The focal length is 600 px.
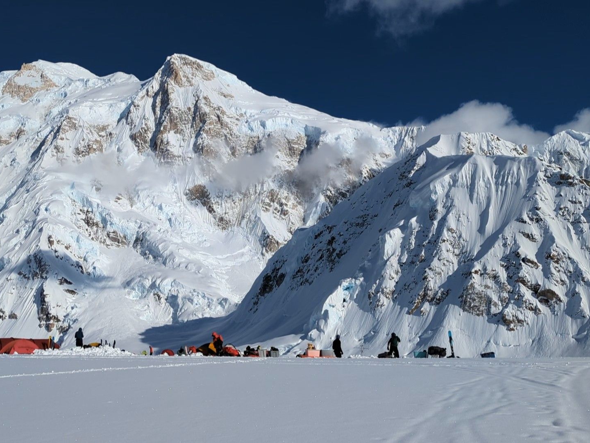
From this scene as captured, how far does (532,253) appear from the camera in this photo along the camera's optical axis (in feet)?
200

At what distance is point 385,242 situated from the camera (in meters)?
68.8

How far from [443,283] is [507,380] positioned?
165ft

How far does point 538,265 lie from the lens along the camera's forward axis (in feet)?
196

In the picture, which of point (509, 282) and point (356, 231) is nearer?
point (509, 282)

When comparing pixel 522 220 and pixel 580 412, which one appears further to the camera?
pixel 522 220

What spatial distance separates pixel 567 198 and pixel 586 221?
11.1 ft

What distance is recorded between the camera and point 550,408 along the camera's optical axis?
840 centimetres

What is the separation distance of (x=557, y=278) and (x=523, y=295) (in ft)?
13.1

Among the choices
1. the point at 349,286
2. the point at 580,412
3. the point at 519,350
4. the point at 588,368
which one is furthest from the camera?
the point at 349,286

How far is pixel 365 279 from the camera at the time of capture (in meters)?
68.3

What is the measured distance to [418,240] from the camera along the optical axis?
6857 cm

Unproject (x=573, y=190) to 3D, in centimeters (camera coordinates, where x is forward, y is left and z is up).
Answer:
(6533, -2949, 332)

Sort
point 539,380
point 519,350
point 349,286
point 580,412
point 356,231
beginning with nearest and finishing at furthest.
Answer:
point 580,412 < point 539,380 < point 519,350 < point 349,286 < point 356,231

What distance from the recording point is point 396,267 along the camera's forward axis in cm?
6700

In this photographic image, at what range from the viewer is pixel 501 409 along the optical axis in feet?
27.6

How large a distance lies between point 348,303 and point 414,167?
22.3 meters

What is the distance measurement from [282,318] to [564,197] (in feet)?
118

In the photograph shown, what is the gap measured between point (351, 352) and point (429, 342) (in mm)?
7524

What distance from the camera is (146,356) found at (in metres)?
36.7

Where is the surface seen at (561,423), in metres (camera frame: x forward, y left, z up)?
(7.12, -3.08, -2.34)

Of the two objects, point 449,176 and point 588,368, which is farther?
point 449,176

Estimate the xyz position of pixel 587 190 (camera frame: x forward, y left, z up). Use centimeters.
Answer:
(6505, -3076, 326)
